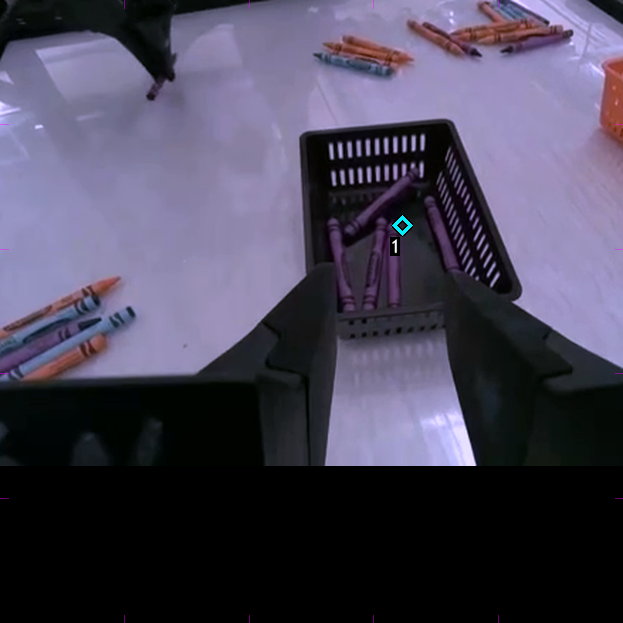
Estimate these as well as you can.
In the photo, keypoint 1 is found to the right of the gripper.
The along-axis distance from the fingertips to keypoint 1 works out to 8.6 inches.
